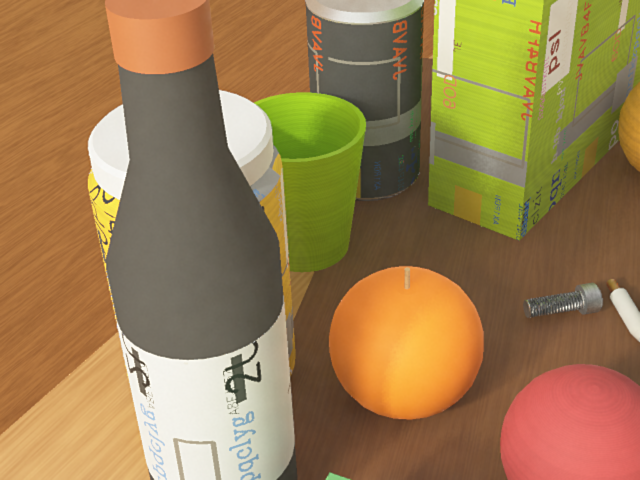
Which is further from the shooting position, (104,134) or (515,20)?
(515,20)

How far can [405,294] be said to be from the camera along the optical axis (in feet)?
1.442

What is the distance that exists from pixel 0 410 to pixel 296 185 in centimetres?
46.4

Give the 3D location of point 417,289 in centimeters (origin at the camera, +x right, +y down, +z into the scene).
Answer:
(4.3, 2.2, 44.2)

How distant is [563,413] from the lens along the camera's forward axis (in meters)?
0.384

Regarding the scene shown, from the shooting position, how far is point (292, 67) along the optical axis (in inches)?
43.21

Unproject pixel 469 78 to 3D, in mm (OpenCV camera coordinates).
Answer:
(80, -86, 538)

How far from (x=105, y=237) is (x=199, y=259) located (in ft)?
0.367

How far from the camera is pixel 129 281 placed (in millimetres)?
329

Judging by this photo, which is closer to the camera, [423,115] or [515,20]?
[515,20]

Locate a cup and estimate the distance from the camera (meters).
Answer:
[318, 178], 0.513 meters

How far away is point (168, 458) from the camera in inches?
14.75

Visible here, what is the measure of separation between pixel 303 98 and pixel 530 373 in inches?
7.62

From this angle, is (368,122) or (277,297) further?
(368,122)

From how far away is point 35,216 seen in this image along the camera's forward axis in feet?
2.702

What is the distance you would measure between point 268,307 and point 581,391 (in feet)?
0.427

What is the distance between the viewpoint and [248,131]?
0.415 metres

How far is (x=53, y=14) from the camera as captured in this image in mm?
775

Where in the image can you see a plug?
(625, 307)
